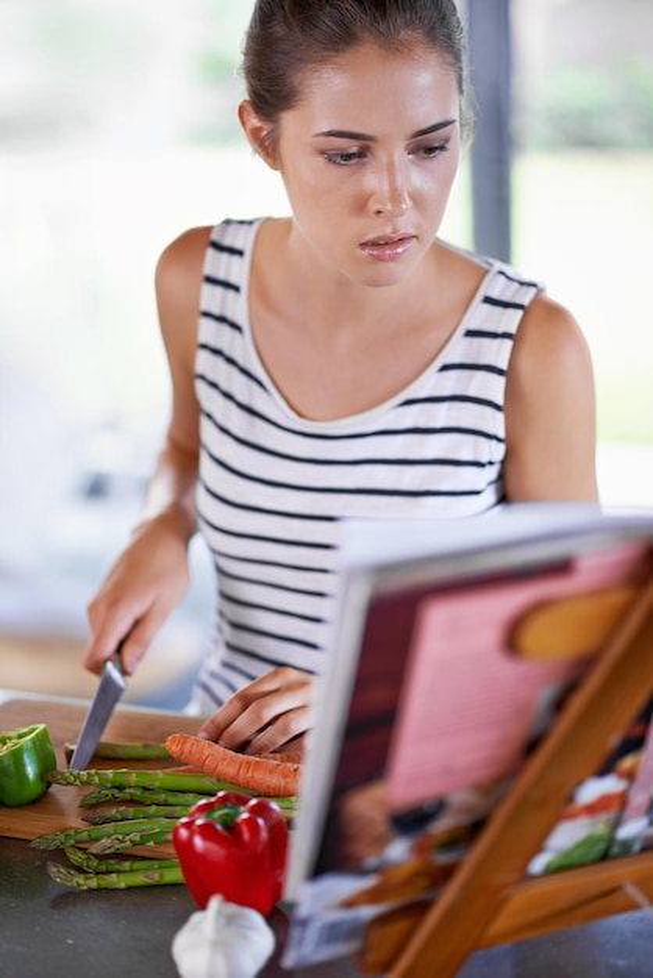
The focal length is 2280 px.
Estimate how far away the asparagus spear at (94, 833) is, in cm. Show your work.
Opposite edges: (31, 843), (174, 823)
Real size ~ 10.7 cm
Size in the image = sqrt((174 - 31)**2 + (843 - 823)**2) = 144 px
Distance = focal length * real size / size in the image = 2280 * 10.7 / 144 = 169.4 cm
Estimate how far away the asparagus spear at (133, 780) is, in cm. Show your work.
Opposite edges: (49, 775), (239, 788)
Real size ~ 14.5 cm
Size in the image = sqrt((239 - 49)**2 + (788 - 775)**2) = 190 px
Distance = focal length * real size / size in the image = 2280 * 14.5 / 190 = 174.0 cm
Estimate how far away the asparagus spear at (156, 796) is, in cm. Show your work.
Opposite edges: (82, 798), (211, 796)
Real size ~ 9.8 cm
Size in the image = sqrt((211 - 82)**2 + (798 - 796)**2) = 129 px
Distance = focal length * real size / size in the image = 2280 * 9.8 / 129 = 173.2 cm
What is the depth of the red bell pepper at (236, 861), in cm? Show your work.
Opposite edges: (231, 791), (231, 903)
Real size ~ 7.7 cm
Size in the image = 903 - 791 = 112 px
Distance = focal length * real size / size in the image = 2280 * 7.7 / 112 = 156.8 cm
